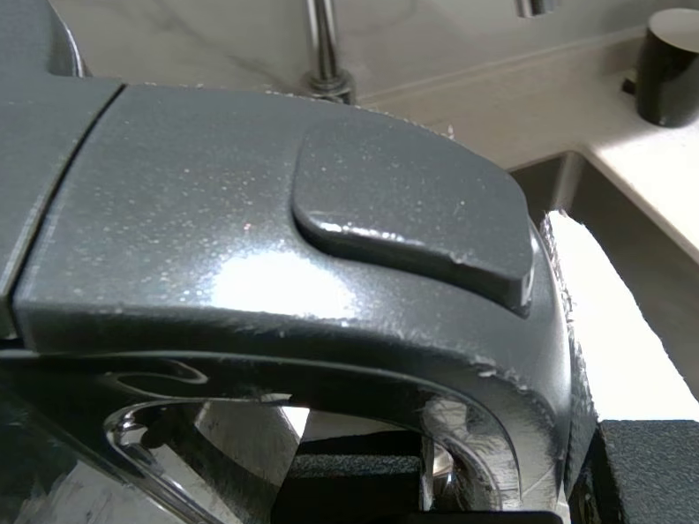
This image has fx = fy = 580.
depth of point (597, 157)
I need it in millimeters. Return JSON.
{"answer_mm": 568}
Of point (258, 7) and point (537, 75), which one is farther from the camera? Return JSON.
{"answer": "point (537, 75)"}
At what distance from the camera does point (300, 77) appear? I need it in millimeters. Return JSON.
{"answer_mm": 523}
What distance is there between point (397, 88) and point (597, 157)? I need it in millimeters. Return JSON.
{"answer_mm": 216}
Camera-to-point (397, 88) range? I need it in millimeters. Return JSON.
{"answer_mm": 575}
